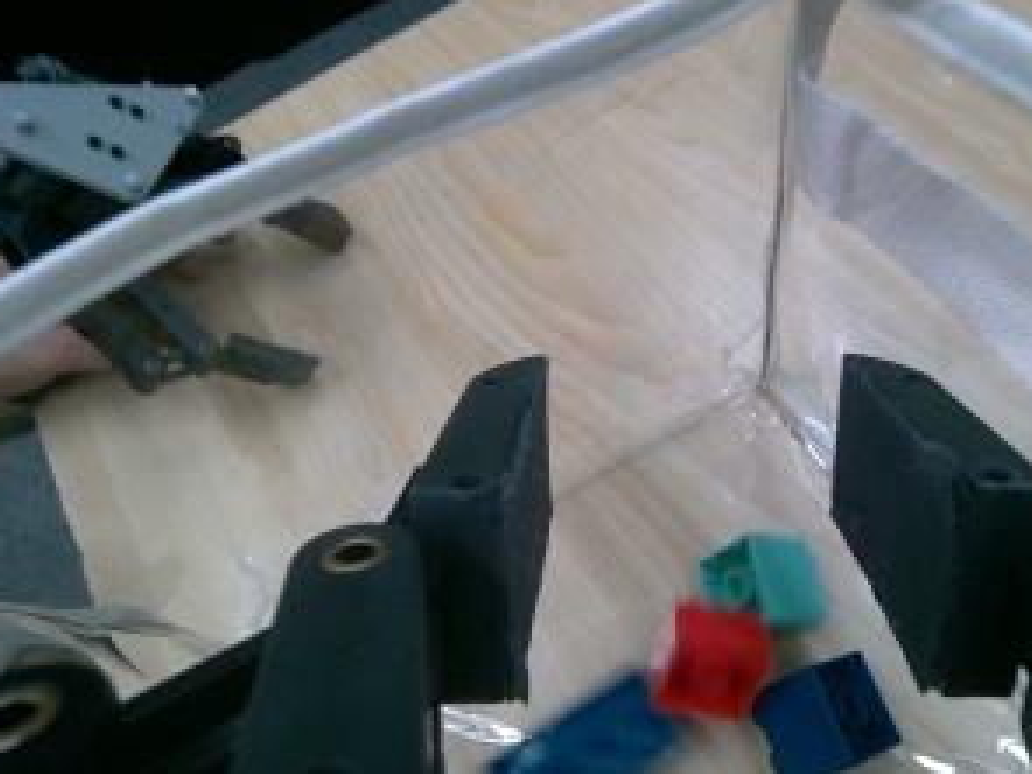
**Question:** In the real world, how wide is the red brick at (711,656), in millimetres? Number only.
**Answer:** 34

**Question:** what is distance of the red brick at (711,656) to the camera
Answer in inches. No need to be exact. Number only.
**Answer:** 9

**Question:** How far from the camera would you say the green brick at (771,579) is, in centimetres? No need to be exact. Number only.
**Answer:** 26

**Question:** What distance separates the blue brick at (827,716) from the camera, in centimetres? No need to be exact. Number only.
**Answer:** 24

